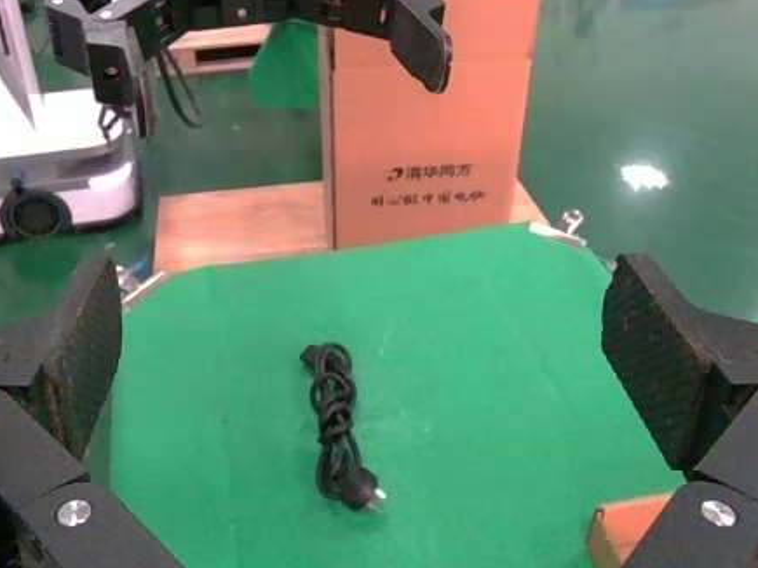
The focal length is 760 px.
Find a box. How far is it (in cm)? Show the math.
Pixel: (419, 145)
Edges: (321, 101), (526, 95)
Size in the image = √((526 - 321)² + (101 - 95)²) = 205 px
Physical size ≈ 44.4 cm
Distance = focal length × physical size / size in the image = 760 × 44.4 / 205 = 164.6 cm
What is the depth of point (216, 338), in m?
0.864
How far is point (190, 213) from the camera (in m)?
2.449
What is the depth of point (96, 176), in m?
2.394
